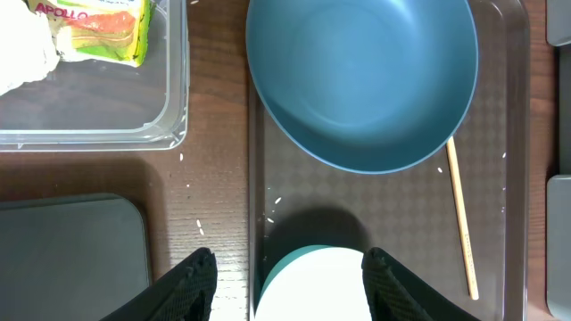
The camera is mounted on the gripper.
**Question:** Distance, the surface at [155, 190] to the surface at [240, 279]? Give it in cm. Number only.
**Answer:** 10.7

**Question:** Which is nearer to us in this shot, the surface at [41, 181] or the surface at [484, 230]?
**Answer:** surface at [41, 181]

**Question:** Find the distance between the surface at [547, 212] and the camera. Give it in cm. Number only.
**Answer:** 33.6

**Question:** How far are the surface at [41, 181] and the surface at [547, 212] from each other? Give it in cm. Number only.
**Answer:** 51.1

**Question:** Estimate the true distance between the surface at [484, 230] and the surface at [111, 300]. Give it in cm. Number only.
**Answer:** 36.9

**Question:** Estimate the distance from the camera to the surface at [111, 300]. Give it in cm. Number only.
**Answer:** 23.0

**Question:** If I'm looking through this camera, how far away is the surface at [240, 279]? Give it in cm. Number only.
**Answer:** 25.8

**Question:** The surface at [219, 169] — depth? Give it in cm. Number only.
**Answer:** 25.3

